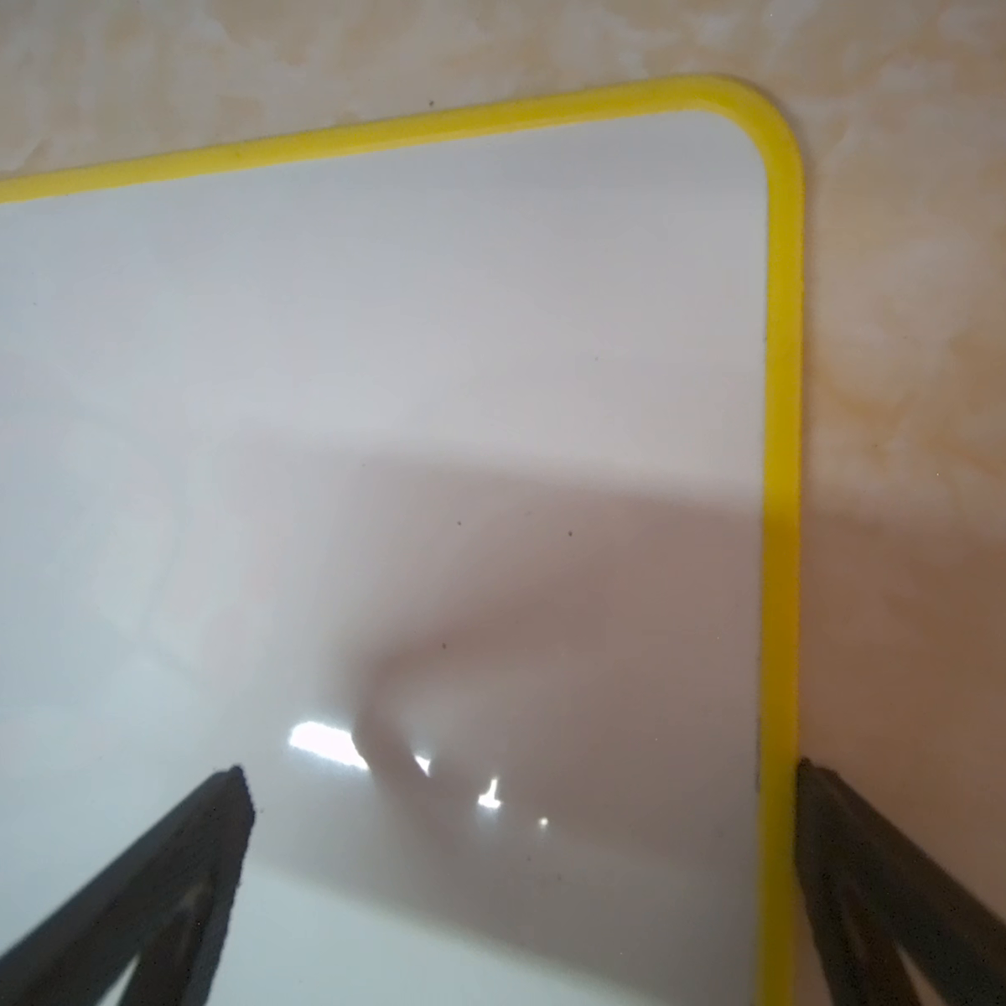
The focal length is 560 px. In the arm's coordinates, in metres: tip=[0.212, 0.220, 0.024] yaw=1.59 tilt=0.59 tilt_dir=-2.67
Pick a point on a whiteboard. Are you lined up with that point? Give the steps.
Whiteboard: at (275, 463)
Going straight down, the gripper lands at: (534, 770)
Error right in the image ≈ -0.060 m
Error up in the image ≈ 0.058 m
Image right, in the arm's axes = (cos(yaw), sin(yaw)) = (cos(1.59), sin(1.59)) = (-0.019, 1.000)
Image up, in the arm's axes = (-sin(yaw), cos(yaw)) = (-1.000, -0.019)
Move = error right · image right + error up · image up = -0.060 · (-0.019, 1.000) + 0.058 · (-1.000, -0.019) = (-0.057, -0.061) m
Goal = tip + move = (0.212, 0.220) + (-0.057, -0.061) = (0.155, 0.159) m
Length of the move = √((-0.057)² + (-0.061)²) = 0.083 m
Lined up (within 0.02 m)? 0.083 ≥ 0.02, so no
